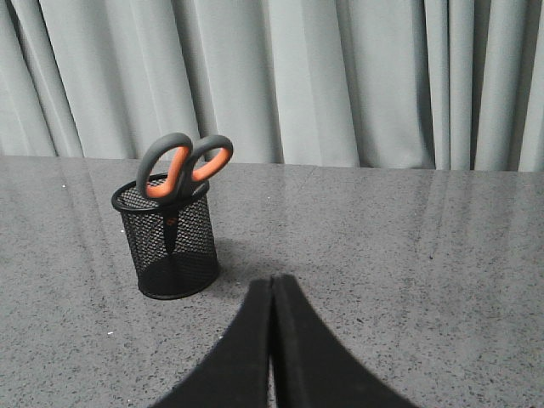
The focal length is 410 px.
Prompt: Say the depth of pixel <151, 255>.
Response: 381 millimetres

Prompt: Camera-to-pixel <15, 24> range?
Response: 789 millimetres

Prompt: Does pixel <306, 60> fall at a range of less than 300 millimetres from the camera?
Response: no

